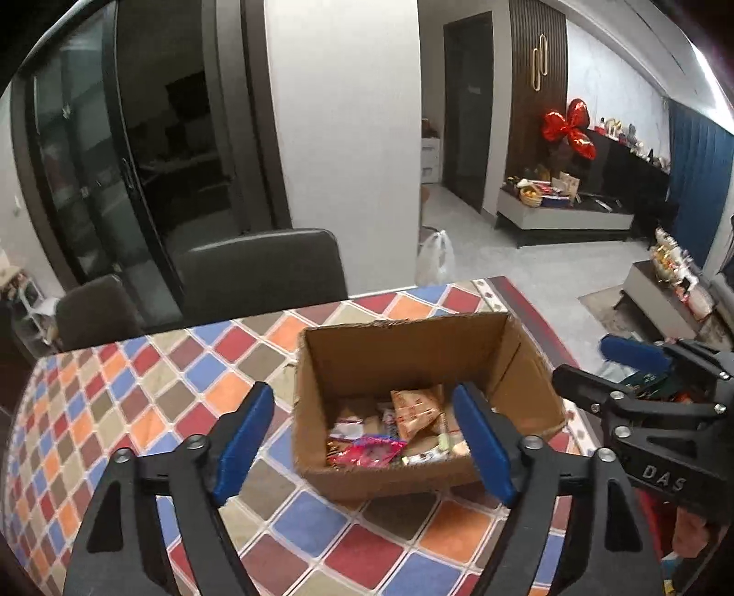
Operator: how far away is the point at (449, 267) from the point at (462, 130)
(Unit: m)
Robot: 1.992 m
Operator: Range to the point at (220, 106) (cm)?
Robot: 91.9 cm
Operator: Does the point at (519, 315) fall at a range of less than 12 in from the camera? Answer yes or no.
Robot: No
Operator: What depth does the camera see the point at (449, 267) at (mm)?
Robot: 1561 mm
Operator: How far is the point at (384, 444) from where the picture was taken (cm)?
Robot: 31.4 cm
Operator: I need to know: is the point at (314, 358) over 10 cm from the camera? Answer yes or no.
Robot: Yes
